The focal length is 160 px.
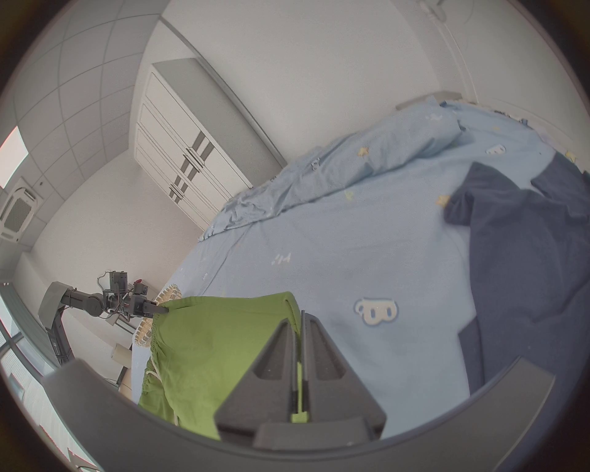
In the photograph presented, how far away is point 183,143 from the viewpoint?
1.168 metres

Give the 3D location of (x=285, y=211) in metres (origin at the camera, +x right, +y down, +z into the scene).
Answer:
(-0.025, -0.085, 0.540)

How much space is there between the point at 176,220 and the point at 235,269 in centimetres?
238.9

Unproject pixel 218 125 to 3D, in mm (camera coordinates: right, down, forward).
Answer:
(-627, -931, 1095)

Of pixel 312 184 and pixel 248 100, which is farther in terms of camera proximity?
pixel 248 100

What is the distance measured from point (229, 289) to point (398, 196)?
17.85 inches

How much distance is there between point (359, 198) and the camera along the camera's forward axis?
33.9 centimetres

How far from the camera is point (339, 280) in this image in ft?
0.750

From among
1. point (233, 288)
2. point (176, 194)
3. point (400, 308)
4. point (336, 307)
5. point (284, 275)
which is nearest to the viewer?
point (400, 308)

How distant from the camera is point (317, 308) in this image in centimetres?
21.6

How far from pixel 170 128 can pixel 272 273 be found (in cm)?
170.6

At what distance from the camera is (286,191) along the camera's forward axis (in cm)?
55.6

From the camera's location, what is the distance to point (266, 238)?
0.476m

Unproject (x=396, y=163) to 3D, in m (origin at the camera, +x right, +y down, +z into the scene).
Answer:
(0.250, -0.175, 0.321)

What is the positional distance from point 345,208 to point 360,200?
38 mm

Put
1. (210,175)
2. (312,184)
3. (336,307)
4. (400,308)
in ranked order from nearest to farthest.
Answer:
(400,308) → (336,307) → (312,184) → (210,175)

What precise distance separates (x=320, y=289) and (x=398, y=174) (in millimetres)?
306

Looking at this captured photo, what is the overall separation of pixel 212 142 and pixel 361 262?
4.563 ft

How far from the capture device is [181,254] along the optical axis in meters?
2.249

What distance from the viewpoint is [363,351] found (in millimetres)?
141

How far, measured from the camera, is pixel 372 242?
238 mm

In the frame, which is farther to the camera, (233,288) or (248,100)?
(248,100)

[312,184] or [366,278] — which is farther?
[312,184]
